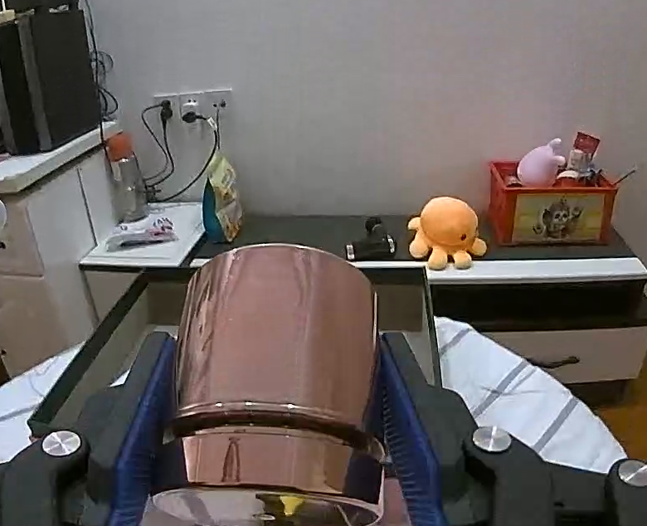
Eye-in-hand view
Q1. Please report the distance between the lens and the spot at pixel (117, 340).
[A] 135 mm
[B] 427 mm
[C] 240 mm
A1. [B]

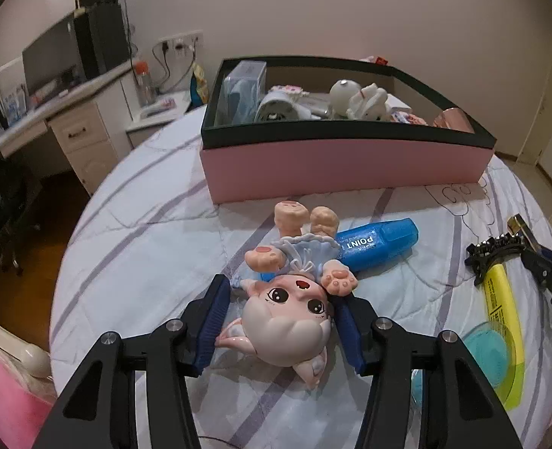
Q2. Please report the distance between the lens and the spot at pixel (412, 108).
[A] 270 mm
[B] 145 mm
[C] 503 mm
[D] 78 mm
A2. [A]

